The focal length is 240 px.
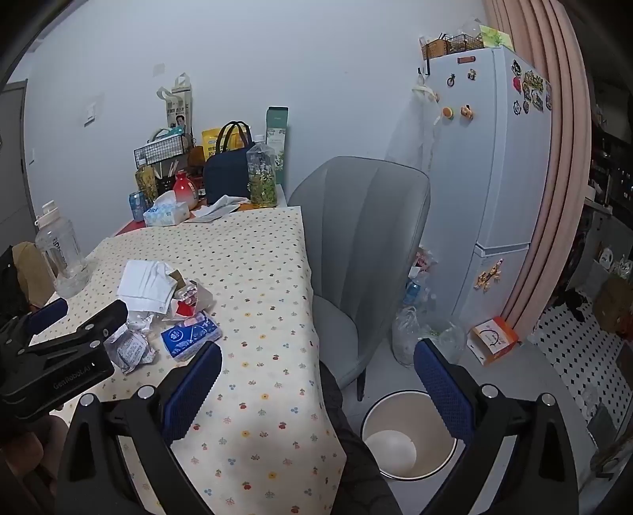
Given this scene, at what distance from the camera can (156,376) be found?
23.2 centimetres

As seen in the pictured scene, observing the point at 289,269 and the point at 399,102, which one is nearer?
the point at 289,269

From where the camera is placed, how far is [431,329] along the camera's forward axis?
1.02m

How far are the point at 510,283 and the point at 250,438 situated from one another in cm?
137.3

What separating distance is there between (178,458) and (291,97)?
121.6cm

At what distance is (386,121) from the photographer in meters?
1.00

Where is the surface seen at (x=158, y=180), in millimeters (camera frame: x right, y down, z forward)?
(-676, -389, 826)

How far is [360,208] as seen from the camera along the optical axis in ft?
2.19

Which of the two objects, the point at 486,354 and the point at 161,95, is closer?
the point at 161,95

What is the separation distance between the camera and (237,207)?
2.432ft

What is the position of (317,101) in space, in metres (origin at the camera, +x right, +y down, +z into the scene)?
(0.004, -0.779, 0.917)

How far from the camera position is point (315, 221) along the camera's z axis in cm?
75.5

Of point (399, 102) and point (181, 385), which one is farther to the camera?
point (399, 102)

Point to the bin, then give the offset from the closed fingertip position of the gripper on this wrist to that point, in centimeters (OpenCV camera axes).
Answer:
[407, 436], offset (28.6, 48.1, 46.4)

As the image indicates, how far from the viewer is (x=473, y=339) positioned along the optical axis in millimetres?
1074

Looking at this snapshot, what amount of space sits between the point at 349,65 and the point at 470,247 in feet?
3.29

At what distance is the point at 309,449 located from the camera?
181 millimetres

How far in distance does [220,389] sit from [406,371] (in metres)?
1.01
